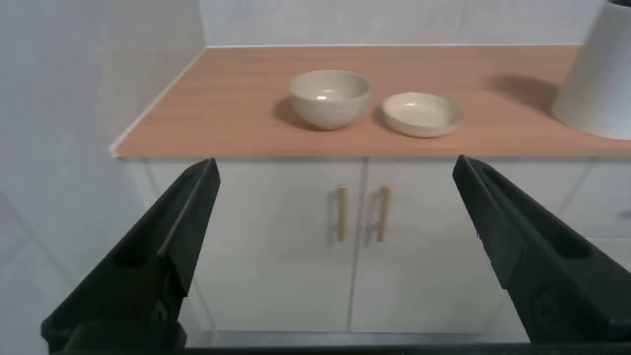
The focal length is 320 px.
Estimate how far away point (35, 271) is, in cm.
40.4
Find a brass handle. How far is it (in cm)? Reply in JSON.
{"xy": [385, 187], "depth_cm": 58.2}
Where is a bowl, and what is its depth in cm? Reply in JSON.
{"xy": [331, 93], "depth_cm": 61.2}
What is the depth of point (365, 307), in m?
0.86
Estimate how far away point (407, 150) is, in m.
0.52
